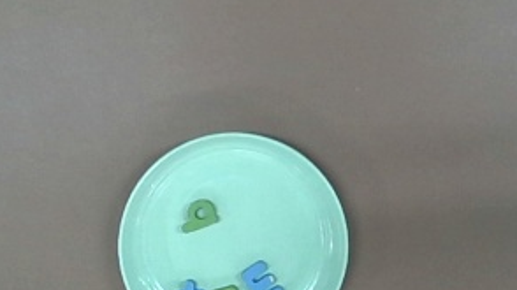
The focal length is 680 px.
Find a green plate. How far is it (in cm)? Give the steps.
Position in the image: (233, 234)
Edges: (120, 246), (347, 246)
Size in the image = 347 - 120 = 227 px
Actual size ≈ 19.9 cm
Distance from the camera = focal length * actual size / size in the image = 680 * 19.9 / 227 = 59.6 cm
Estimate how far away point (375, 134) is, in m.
0.623
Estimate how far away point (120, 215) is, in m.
0.618
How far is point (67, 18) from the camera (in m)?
0.612
